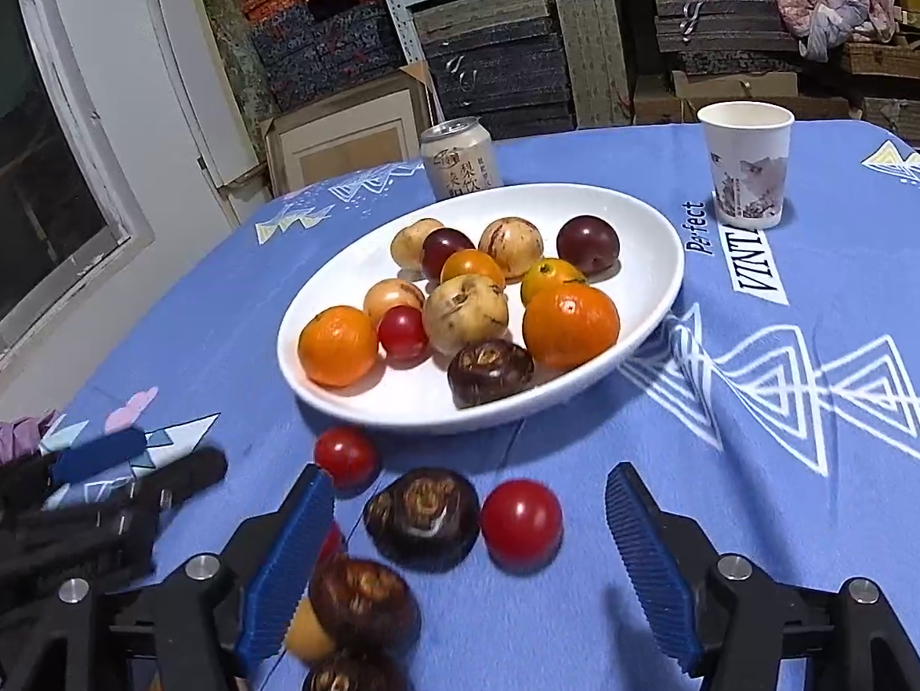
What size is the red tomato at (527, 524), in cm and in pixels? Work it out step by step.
True size: about 3.0 cm
Edge pixels: (480, 524), (562, 524)
Size in pixels = 562 - 480 = 82 px
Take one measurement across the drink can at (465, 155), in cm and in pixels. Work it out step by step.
True size: about 6.1 cm
Edge pixels: (424, 165), (493, 149)
Size in pixels = sqrt((493 - 424)^2 + (165 - 149)^2) = 71 px
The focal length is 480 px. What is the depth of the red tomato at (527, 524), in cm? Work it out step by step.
Distance = focal length * true size / size in pixels = 480 * 3.0 / 82 = 17.6 cm
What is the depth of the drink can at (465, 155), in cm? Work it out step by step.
Distance = focal length * true size / size in pixels = 480 * 6.1 / 71 = 41.2 cm
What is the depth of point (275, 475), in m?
0.250
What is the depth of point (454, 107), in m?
1.328
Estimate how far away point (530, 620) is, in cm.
15.7
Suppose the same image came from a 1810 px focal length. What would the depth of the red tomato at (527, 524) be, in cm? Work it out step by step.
Distance = focal length * true size / size in pixels = 1810 * 3.0 / 82 = 66.2 cm
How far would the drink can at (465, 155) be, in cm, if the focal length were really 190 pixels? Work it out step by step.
Distance = focal length * true size / size in pixels = 190 * 6.1 / 71 = 16.3 cm
